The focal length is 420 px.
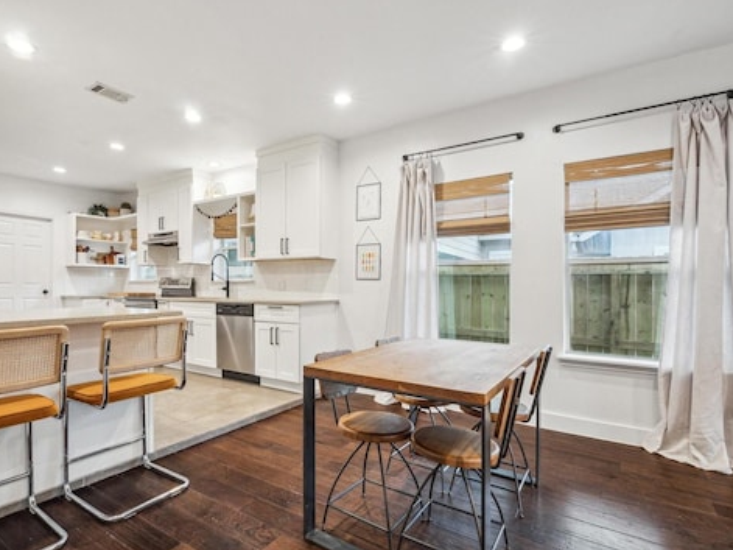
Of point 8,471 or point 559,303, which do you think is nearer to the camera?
point 8,471

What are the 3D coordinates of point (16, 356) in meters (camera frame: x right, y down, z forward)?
(-1.43, 0.33, 1.54)

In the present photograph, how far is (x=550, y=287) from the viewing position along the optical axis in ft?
11.7

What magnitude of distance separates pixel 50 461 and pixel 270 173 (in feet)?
11.3

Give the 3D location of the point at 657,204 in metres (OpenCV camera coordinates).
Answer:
(2.01, -0.49, 3.26)

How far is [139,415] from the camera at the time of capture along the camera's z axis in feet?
7.95

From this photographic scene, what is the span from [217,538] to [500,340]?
2779 millimetres

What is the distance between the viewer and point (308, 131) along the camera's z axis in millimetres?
4275

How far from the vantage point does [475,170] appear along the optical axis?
3.88 meters

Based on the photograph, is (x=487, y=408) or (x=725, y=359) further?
(x=725, y=359)

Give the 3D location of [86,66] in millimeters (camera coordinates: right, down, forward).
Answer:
(-2005, -1485, 2814)

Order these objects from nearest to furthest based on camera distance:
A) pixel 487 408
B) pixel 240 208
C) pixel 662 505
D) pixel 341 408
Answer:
pixel 487 408 < pixel 662 505 < pixel 341 408 < pixel 240 208

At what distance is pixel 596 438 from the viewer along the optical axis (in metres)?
3.32

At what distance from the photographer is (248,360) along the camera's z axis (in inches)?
171

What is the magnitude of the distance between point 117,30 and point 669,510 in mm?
4075

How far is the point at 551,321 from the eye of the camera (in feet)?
11.6

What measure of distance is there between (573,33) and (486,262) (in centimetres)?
175

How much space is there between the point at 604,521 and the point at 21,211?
7249 mm

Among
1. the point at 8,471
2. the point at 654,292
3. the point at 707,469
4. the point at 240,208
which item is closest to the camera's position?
the point at 8,471

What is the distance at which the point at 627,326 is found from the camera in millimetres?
3421

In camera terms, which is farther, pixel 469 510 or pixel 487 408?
pixel 469 510

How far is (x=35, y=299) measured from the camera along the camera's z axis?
18.4 ft

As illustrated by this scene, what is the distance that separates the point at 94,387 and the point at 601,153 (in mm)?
3730
